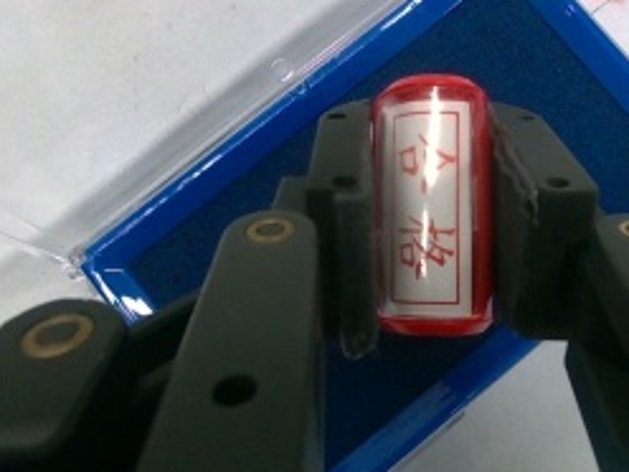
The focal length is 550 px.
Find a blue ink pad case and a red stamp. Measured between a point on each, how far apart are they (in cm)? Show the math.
Blue ink pad case: at (597, 128), depth: about 13.2 cm
Red stamp: at (429, 219), depth: about 10.0 cm
Offset in the image plane: about 4.8 cm
Depth offset = 13.2 - 10.0 = 3.2 cm
Straight-line distance = sqrt(offset in the image plane^2 + depth offset^2) = sqrt(4.8^2 + 3.2^2) = 5.8 cm
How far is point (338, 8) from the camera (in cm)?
15.1
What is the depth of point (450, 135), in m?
0.10
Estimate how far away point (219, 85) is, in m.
0.15
